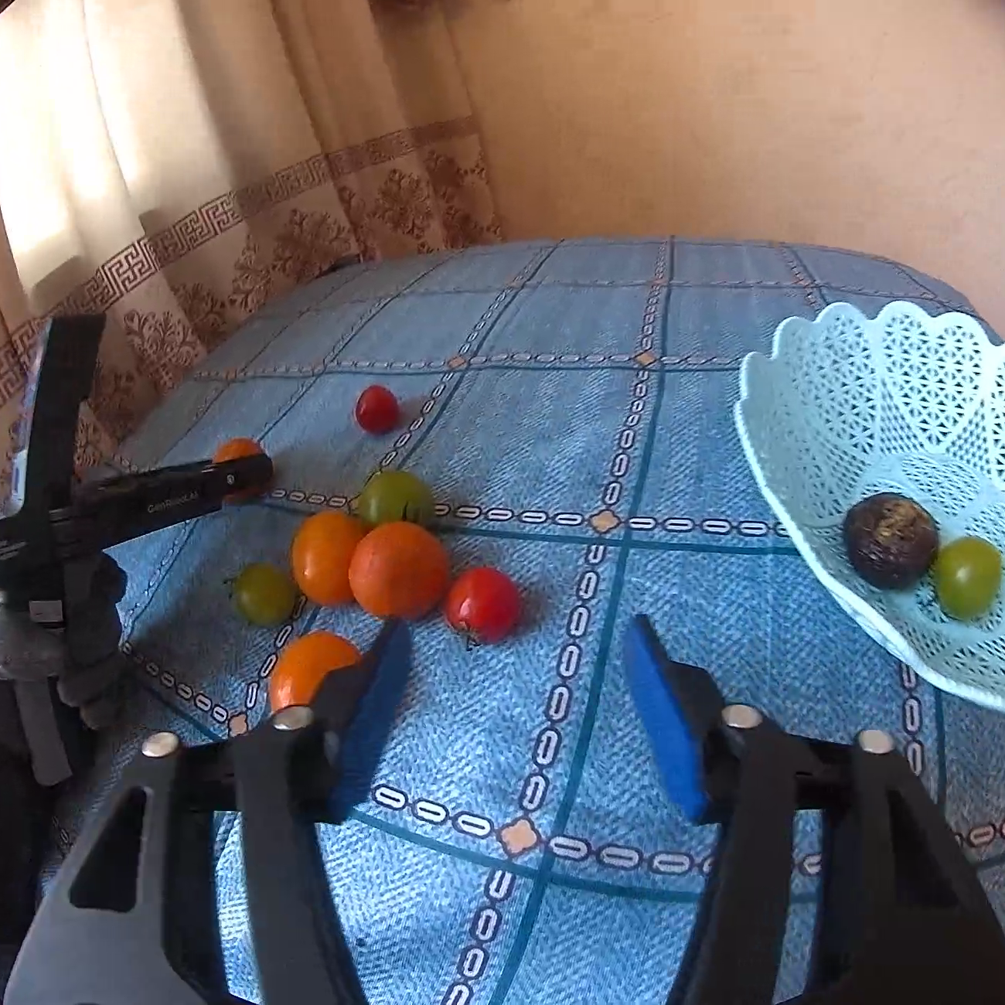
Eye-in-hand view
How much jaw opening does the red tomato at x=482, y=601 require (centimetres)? 2.7 centimetres.
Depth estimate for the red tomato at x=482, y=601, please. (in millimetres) 163 millimetres.
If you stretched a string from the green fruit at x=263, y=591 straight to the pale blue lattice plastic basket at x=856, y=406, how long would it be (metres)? 0.295 metres.
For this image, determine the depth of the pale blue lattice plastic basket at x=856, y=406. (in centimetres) 18.7 centimetres.
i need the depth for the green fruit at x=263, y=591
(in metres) 0.188 metres.
